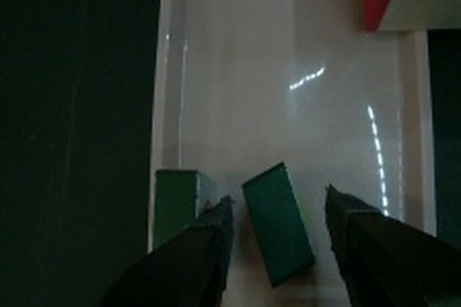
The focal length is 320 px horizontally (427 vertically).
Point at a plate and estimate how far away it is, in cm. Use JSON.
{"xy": [268, 93], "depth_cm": 18.5}
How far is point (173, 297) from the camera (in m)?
0.076
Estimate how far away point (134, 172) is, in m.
0.185
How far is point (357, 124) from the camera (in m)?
0.179
